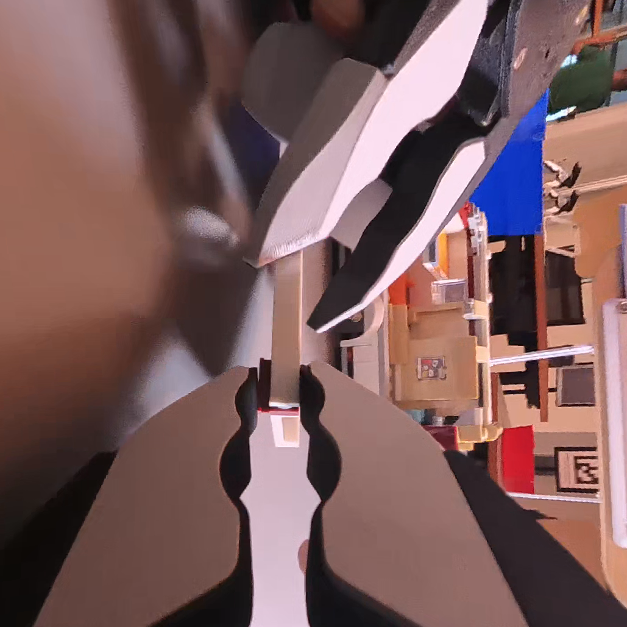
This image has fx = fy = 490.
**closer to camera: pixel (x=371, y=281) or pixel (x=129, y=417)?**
pixel (x=129, y=417)

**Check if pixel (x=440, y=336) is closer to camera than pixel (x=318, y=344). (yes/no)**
no

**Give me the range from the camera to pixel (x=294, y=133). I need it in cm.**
14.9

